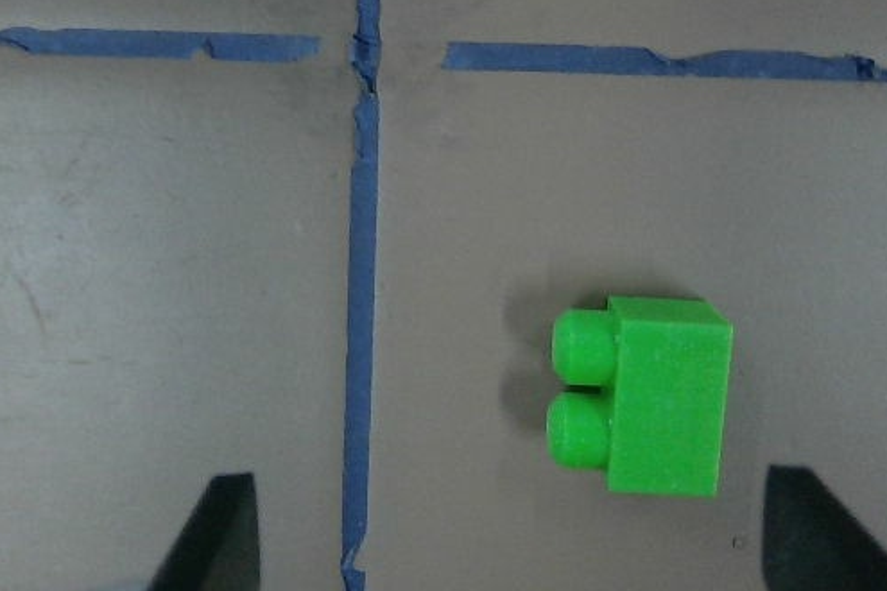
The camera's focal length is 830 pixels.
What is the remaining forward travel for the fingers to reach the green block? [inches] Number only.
5

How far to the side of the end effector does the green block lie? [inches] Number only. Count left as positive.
-2

